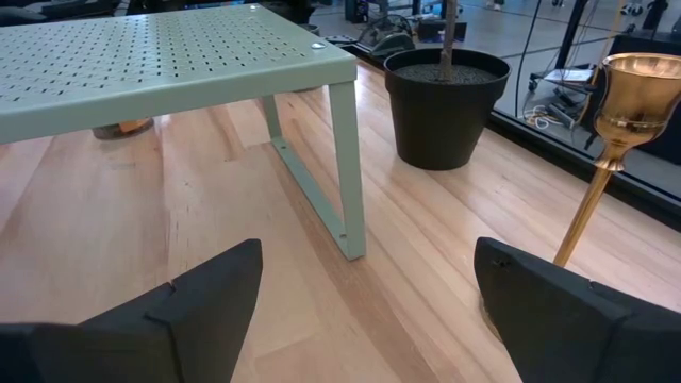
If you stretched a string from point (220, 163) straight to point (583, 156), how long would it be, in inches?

15.0 in

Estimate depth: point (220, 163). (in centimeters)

39.5 cm

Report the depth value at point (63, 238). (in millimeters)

299 mm

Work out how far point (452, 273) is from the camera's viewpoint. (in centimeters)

25.0 cm

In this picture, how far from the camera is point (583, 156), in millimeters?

336 mm

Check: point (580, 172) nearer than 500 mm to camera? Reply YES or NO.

YES

